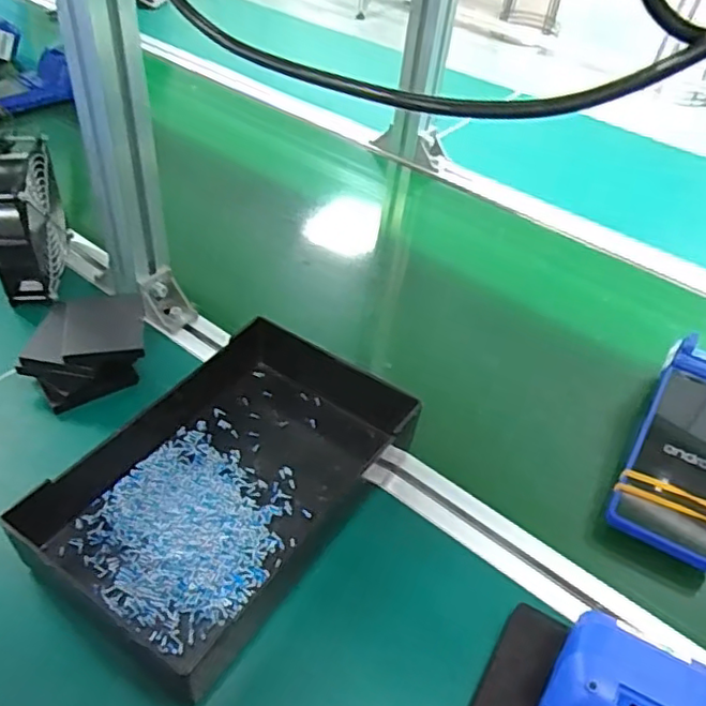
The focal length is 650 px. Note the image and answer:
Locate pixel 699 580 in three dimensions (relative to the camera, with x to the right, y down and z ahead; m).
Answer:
(0.248, 0.164, 0.474)

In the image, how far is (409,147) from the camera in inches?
34.82

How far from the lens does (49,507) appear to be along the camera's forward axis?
41.0 centimetres

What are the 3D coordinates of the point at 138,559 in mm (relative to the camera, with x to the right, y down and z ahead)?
(-144, 139, 421)

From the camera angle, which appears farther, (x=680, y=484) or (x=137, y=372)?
(x=137, y=372)

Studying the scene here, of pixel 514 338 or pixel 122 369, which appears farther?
pixel 514 338

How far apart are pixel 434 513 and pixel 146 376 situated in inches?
10.82

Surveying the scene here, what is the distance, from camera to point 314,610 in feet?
1.359

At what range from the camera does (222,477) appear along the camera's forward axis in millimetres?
478

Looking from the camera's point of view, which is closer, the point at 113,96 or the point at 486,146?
the point at 113,96

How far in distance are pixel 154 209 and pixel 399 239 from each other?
459 millimetres

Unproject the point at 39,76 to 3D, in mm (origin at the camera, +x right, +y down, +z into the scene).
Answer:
(-470, -411, 988)

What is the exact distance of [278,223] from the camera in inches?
34.83

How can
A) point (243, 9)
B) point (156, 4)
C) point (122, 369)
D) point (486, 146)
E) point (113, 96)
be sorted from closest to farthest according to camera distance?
point (113, 96), point (122, 369), point (486, 146), point (156, 4), point (243, 9)

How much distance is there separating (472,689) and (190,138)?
74.0 cm

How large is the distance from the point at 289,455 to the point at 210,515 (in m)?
0.080

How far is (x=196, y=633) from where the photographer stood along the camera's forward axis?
1.283 feet

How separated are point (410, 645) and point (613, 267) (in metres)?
0.523

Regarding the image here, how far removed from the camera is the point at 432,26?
2.587 feet

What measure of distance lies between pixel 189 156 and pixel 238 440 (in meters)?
0.478

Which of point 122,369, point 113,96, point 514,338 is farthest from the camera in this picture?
point 514,338

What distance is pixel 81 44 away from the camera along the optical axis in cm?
47.3

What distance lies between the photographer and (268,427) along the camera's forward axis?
1.715 feet
